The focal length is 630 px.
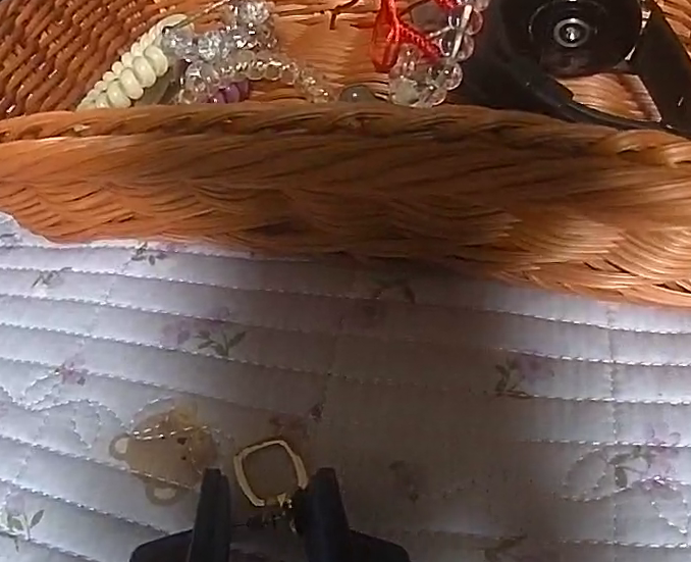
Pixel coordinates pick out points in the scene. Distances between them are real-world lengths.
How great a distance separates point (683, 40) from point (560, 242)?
0.524 ft

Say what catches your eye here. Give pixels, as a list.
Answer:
- wicker basket [478, 210]
- gold hoop earring [264, 477]

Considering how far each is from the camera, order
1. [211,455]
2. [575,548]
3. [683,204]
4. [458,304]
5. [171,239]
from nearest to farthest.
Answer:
[683,204]
[575,548]
[211,455]
[458,304]
[171,239]

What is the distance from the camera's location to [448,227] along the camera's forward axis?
0.432 ft

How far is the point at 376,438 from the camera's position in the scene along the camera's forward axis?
13.0 cm

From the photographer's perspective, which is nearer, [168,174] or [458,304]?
[168,174]

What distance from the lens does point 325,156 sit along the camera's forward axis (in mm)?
100

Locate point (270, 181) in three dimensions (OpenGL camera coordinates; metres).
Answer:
(-0.012, 0.017, -0.106)

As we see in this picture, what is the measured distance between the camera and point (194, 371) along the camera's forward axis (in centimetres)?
14.6

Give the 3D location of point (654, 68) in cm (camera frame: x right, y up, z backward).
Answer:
(9.0, 6.2, -15.8)

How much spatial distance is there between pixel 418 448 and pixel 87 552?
0.241 feet

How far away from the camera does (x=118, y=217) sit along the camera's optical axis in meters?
0.17

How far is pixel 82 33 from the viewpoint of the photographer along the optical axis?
0.22 m

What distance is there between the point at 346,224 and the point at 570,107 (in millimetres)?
59

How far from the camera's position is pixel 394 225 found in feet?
0.45

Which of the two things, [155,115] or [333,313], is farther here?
[333,313]

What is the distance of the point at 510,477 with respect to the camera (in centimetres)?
12.0

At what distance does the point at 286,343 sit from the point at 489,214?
5.8 cm
